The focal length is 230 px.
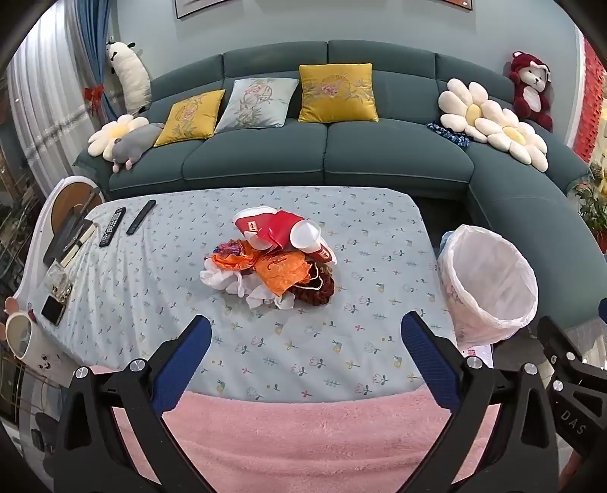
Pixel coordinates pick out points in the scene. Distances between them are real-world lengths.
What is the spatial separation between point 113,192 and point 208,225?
1.209 metres

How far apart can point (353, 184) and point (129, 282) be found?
899 millimetres

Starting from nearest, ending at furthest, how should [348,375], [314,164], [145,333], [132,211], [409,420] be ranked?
[409,420] → [348,375] → [145,333] → [132,211] → [314,164]

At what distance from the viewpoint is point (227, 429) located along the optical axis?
0.777 ft

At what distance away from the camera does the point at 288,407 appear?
26.2 centimetres

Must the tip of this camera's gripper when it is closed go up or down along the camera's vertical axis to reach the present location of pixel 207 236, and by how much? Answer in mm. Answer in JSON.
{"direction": "up", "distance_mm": 57}

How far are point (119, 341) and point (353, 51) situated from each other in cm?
172.1

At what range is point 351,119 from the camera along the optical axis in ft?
3.613

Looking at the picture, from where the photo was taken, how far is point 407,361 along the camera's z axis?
11.84 inches

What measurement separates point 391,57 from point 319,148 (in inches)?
35.30

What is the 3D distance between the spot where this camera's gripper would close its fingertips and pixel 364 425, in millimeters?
235

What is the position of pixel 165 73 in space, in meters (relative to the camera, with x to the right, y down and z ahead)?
(-1.134, -1.417, 1.260)

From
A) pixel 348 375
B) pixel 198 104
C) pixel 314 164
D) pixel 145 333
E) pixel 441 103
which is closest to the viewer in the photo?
pixel 348 375

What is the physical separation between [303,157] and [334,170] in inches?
5.67

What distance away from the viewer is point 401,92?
3.628ft

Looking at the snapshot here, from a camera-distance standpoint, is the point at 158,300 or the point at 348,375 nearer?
the point at 348,375

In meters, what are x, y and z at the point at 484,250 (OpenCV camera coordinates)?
(0.446, 0.011, 0.454)

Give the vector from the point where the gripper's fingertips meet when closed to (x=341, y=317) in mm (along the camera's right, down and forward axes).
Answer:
(61, 82, 237)

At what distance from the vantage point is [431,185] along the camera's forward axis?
907 mm

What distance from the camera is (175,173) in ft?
3.422

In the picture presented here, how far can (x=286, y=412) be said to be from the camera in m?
0.257

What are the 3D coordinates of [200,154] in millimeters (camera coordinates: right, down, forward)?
(-527, -469, 1042)

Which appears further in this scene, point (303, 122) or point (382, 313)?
point (303, 122)

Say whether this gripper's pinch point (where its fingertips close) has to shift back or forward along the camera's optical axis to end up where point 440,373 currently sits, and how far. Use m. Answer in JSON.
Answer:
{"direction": "back", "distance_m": 0.061}

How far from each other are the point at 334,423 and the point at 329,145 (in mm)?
1001

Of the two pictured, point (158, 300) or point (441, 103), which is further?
point (441, 103)

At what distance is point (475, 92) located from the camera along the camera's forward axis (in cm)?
93.9
